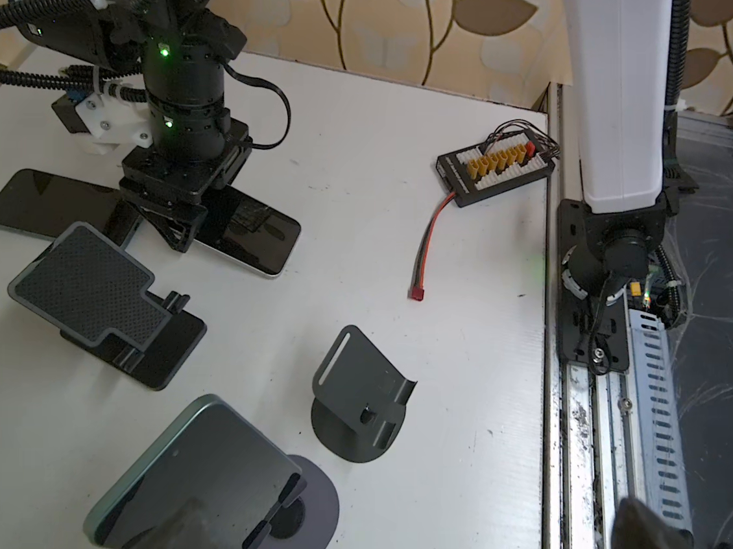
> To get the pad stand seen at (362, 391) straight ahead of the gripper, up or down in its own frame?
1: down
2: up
1
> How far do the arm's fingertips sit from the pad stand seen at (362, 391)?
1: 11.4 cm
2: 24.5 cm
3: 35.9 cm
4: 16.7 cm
2
